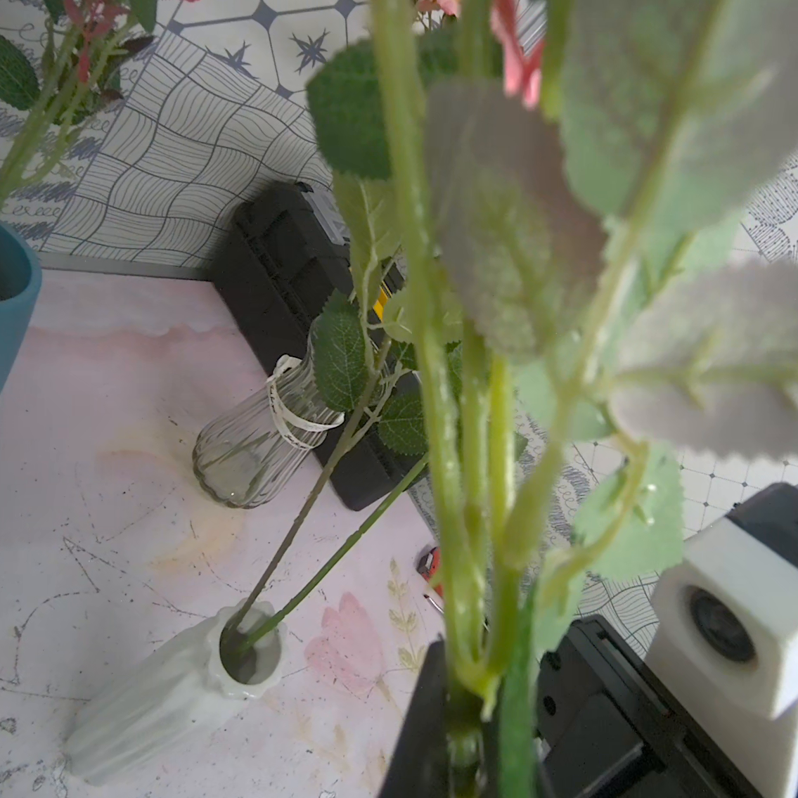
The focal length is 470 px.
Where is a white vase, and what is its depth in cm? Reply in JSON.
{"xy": [181, 696], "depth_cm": 26.4}
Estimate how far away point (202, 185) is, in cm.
57.6
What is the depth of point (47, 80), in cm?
23.6
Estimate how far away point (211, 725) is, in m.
0.274
